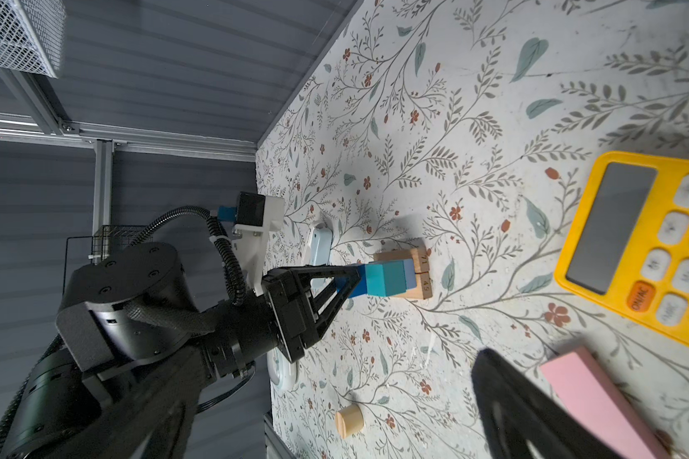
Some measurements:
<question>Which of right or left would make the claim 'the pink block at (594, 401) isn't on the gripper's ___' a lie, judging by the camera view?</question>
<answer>right</answer>
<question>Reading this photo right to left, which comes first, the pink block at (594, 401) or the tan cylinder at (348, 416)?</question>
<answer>the pink block</answer>
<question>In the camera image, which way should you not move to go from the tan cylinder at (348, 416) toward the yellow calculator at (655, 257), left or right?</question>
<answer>left</answer>
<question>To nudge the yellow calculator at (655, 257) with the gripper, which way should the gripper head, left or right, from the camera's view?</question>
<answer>right</answer>
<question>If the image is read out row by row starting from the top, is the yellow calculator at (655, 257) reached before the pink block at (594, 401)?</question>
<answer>yes</answer>
